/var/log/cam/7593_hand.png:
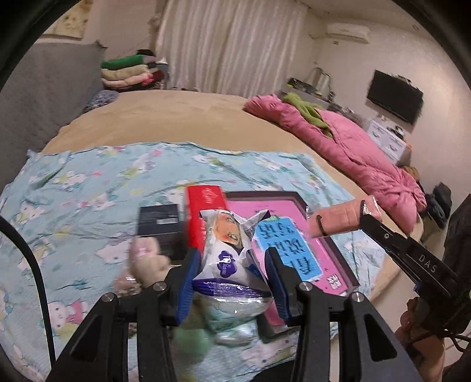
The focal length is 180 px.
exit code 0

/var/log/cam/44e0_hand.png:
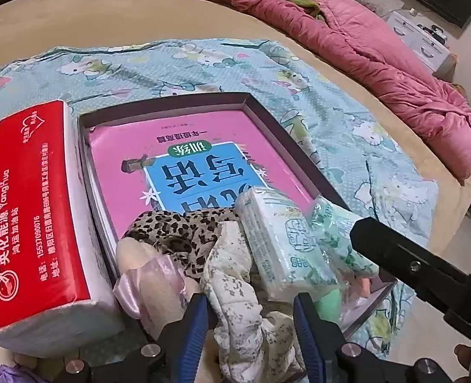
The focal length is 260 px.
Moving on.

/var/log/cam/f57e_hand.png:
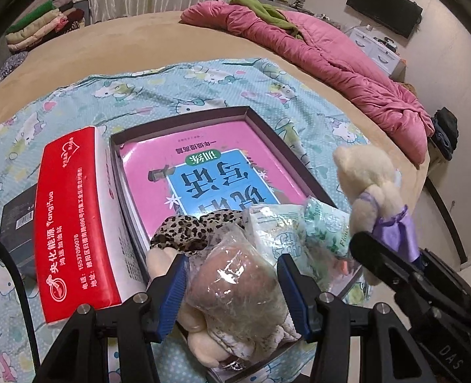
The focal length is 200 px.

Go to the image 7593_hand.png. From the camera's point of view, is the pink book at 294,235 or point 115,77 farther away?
Point 115,77 is farther.

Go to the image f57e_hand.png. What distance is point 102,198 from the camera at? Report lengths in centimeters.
Its depth is about 13.1 centimeters.

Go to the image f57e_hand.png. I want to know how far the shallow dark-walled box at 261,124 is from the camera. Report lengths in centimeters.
It's about 31.1 centimeters away.

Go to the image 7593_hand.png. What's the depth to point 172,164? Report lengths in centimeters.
The depth is 50.9 centimeters.

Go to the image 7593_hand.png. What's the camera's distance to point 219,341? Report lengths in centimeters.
Maybe 20.0 centimeters.

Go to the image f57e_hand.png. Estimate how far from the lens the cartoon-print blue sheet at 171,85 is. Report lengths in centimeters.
Roughly 37.2 centimeters from the viewpoint.

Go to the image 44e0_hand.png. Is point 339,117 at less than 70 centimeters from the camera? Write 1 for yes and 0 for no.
1

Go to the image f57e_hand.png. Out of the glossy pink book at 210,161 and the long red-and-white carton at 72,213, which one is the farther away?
Looks like the glossy pink book.

